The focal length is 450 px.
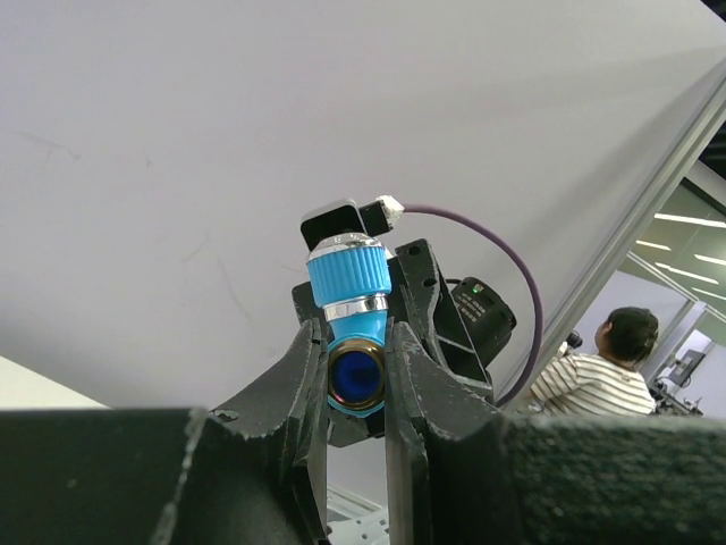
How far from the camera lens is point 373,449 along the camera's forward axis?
2.419 ft

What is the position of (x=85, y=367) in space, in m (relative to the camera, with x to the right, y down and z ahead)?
(-0.405, 0.127, 0.640)

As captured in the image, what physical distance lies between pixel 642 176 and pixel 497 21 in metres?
0.323

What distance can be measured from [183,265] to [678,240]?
4396 mm

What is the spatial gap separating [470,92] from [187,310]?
0.503 m

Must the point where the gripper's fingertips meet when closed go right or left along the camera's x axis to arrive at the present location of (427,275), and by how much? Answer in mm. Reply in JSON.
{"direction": "right", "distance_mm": 38}

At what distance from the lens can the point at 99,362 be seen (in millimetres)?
641

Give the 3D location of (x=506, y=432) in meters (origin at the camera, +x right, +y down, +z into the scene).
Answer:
(0.011, 0.011, 0.033)

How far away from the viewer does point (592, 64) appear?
624mm

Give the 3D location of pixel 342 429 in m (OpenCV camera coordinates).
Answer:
(-0.012, 0.075, 0.222)

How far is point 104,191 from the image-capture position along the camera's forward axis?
0.587 m

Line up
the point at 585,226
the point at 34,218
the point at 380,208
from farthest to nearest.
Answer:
the point at 585,226
the point at 34,218
the point at 380,208

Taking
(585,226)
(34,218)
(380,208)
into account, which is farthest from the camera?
(585,226)

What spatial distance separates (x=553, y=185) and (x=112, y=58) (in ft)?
2.034

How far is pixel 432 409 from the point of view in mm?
76

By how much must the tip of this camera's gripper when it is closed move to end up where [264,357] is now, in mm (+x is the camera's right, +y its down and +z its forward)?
(-151, 101, 526)

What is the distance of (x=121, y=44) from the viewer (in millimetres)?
545

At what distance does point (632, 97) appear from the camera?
643 mm

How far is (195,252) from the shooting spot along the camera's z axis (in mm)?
622

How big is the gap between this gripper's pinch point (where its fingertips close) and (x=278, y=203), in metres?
0.499

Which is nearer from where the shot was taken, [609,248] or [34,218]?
[34,218]

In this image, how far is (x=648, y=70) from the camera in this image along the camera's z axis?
637 millimetres

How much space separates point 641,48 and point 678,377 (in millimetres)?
2523

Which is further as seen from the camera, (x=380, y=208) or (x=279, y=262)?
(x=279, y=262)

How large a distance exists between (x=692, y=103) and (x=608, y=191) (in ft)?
0.567

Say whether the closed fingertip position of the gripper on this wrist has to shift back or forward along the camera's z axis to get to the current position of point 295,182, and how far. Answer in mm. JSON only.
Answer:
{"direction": "forward", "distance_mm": 464}
